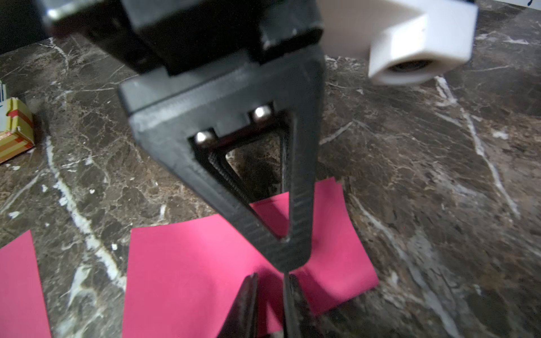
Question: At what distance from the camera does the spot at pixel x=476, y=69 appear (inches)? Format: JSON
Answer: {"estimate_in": 7.0}

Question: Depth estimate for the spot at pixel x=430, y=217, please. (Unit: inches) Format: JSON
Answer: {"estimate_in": 4.4}

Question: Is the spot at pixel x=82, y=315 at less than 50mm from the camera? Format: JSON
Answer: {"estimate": false}

